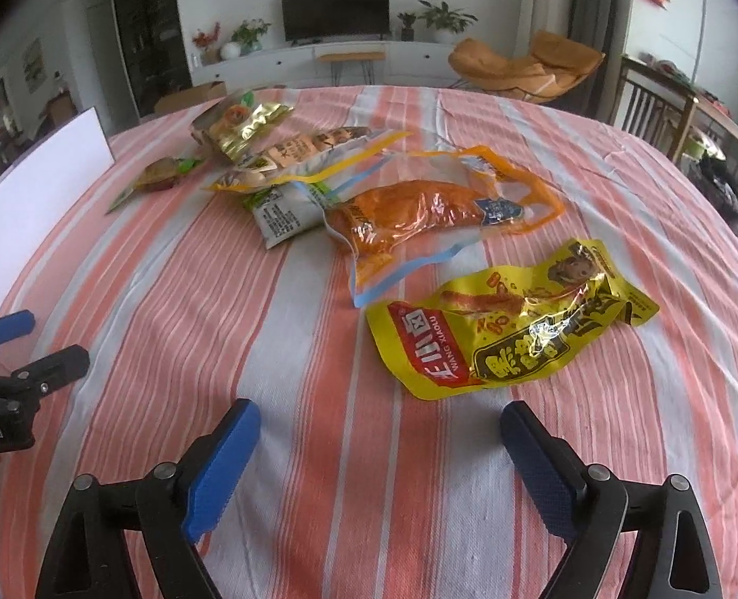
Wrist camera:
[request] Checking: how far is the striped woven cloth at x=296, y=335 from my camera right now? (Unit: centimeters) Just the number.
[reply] 14.0
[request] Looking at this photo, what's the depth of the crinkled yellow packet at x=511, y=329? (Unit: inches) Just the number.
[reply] 4.7
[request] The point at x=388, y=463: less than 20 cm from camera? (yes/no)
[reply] Yes.
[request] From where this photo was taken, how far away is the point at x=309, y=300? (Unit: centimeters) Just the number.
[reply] 15.2
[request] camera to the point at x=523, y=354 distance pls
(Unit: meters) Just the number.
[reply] 0.115
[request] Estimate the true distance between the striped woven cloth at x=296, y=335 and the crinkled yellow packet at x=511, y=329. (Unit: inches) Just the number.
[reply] 3.6
